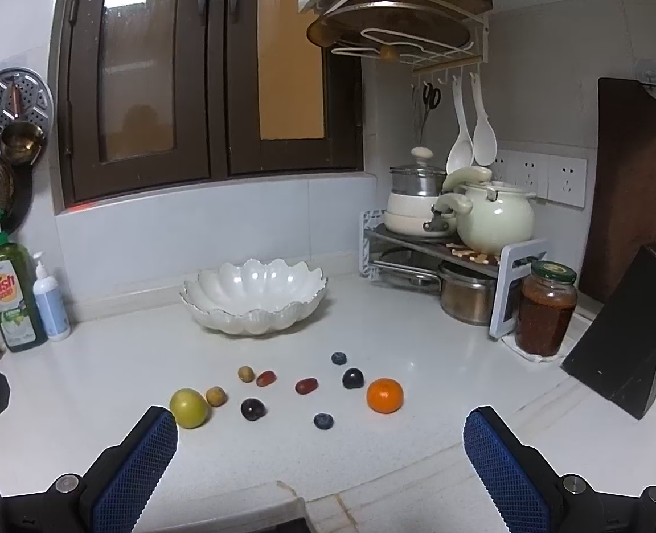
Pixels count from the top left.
| the point at (577, 152) observed depth | 50.7 cm |
| camera depth of the point at (205, 201) | 73.3 cm |
| the point at (464, 31) z-depth | 51.6 cm |
| deeper of the point at (511, 376) and the point at (48, 442) | the point at (511, 376) |
